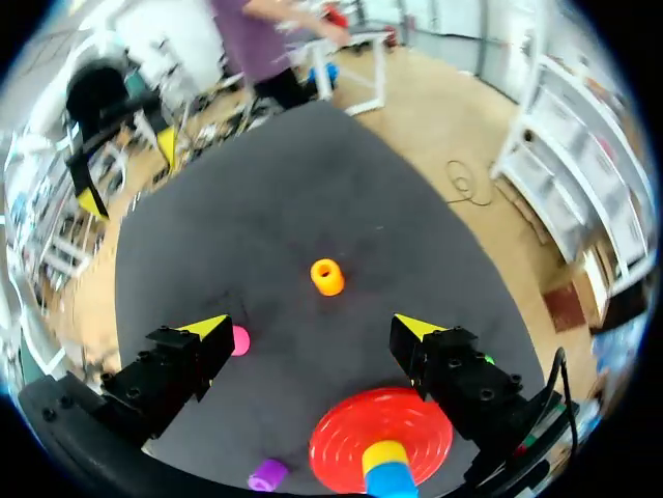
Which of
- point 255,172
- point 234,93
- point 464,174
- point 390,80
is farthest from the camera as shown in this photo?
point 234,93

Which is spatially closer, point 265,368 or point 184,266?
point 265,368

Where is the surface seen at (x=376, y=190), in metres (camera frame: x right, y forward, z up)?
(0.089, 0.327, 0.081)

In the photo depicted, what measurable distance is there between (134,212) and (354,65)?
3.00 meters

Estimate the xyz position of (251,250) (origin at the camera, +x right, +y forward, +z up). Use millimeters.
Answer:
(-101, 317, -12)

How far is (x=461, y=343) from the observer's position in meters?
0.06

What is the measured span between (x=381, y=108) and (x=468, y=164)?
916 millimetres

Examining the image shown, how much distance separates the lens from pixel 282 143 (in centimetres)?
41.6

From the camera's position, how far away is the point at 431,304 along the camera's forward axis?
24.0 centimetres

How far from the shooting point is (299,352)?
243mm

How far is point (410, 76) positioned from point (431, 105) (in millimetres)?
762

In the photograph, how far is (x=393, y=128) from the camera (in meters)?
1.49

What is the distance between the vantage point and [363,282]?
10.58 inches

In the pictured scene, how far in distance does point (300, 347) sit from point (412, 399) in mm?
149

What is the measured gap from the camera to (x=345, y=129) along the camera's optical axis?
406 millimetres

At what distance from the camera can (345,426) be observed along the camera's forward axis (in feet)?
0.58

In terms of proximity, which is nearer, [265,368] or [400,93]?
[265,368]

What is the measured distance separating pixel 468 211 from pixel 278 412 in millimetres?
1338

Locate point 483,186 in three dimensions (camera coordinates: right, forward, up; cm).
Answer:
(109.1, 112.3, 37.3)

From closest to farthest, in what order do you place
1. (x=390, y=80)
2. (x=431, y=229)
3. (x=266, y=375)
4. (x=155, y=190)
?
(x=266, y=375)
(x=431, y=229)
(x=155, y=190)
(x=390, y=80)

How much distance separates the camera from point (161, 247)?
1.173ft
